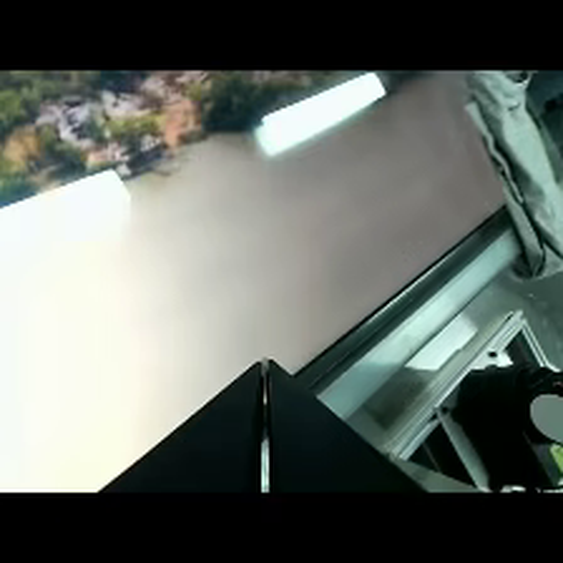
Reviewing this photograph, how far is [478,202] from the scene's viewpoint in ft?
2.862

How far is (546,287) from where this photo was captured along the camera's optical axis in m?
0.919

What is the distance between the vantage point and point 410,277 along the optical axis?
0.755 m

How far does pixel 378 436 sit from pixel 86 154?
1.358 feet

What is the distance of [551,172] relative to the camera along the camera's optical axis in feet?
3.304

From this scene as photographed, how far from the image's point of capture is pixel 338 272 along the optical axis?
675 millimetres

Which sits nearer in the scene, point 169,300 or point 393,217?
point 169,300

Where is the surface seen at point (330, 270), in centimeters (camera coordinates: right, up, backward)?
(7.5, 2.2, -66.8)

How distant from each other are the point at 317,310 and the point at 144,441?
0.775ft

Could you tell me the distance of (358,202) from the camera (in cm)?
72.1

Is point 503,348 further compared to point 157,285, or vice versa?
point 503,348

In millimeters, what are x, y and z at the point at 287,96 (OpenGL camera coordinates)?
(29, 221, -688)

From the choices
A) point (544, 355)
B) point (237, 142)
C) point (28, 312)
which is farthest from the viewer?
point (544, 355)

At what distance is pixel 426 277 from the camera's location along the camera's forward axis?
77.2 cm

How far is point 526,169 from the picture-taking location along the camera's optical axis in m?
0.962

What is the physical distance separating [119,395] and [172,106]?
285mm

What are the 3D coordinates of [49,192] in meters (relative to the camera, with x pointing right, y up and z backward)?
(-0.175, 0.080, -0.493)

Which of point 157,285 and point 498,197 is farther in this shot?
point 498,197

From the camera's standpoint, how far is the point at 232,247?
0.592 m

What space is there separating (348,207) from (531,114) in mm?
497

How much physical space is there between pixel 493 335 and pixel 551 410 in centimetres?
16.4

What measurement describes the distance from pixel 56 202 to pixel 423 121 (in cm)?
54.2

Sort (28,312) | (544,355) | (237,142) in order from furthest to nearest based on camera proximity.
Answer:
(544,355), (237,142), (28,312)
